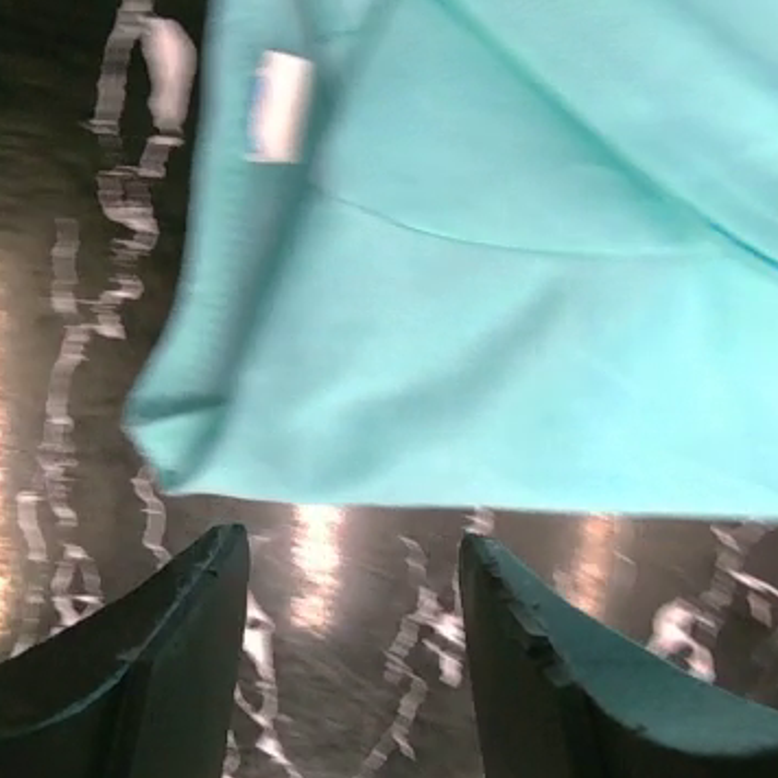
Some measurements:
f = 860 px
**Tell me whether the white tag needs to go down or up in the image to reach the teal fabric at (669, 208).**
down

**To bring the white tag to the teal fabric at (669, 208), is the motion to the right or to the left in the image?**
right

